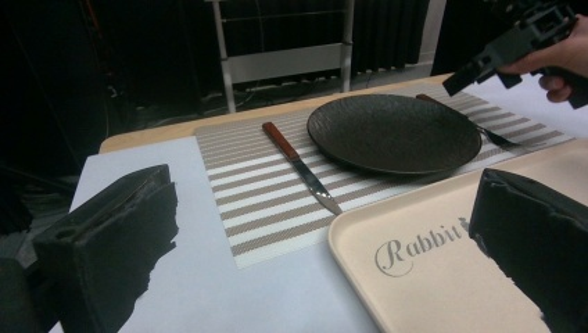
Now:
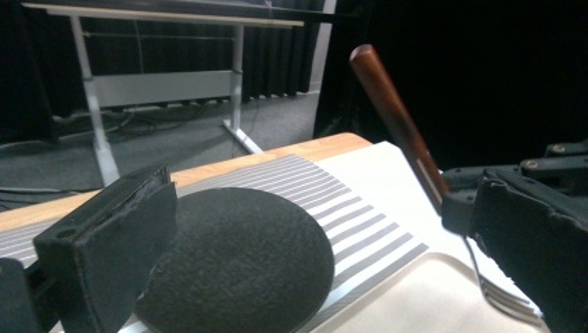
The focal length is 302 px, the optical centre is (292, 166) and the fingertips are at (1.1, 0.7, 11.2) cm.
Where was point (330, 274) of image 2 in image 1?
[479, 146]
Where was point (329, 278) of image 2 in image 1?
[478, 148]
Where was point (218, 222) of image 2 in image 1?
[370, 116]
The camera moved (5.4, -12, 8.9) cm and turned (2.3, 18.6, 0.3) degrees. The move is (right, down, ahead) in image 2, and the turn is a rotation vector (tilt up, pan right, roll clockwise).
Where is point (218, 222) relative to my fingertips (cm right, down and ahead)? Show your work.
Same point in image 1: (370, 116)
Lens distortion: small
Corrected for the turn = (370, 116) rotated by (-2.3, -18.6, -0.3) degrees = (270, 130)
Disparity in y = 130 - 222 = -92 px
Pixels from centre = 130 - 166 = -36 px
Depth = (focal length * move down - pixels from centre * move ahead) / disparity = (302 * (-12) - (-36) * 8.9) / (-92) = (-3624 - (-320.4)) / (-92) = -3303.6 / (-92) = 35.9 cm
Right of the camera = (x - centre x) * depth / focal length = (218 - 292) * 35.9 / 302 = -8.8 cm
Down from the camera = (y - centre y) * depth / focal length = (222 - 166) * 35.9 / 302 = 6.7 cm
From the fingertips = (right, down, depth) - fingertips = (-8.8, 6.7, 35.9) - (1.1, 0.7, 11.2) = (-9.9, 6.0, 24.7) cm
If I closed now, would that point be between the fingertips? no
